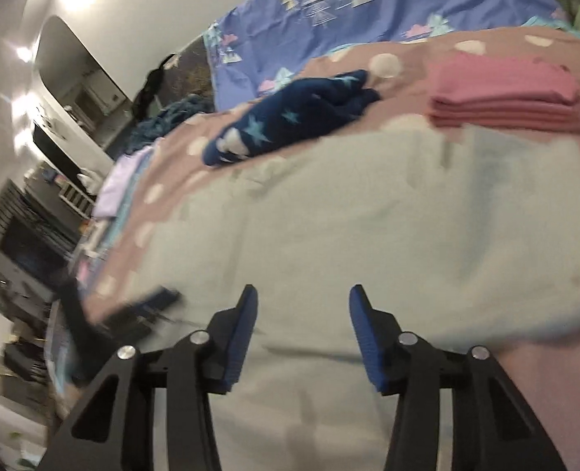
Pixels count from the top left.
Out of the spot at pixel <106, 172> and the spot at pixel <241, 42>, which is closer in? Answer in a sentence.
Of the spot at pixel <106, 172> and the spot at pixel <241, 42>, the one in front from the camera's view is the spot at pixel <241, 42>.
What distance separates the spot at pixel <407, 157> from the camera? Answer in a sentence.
The depth at the spot at pixel <407, 157> is 21.5 centimeters.
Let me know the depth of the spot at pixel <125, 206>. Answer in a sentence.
From the lens, the spot at pixel <125, 206> is about 73.7 centimeters away.
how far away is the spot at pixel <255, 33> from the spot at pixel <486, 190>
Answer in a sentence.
A straight line from the spot at pixel <486, 190> to the spot at pixel <255, 33> would be 106.1 centimeters long.
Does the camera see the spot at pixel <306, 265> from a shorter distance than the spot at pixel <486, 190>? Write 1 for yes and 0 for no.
0
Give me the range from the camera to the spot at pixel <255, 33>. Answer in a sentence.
The distance from the camera to the spot at pixel <255, 33> is 78.7 centimeters.
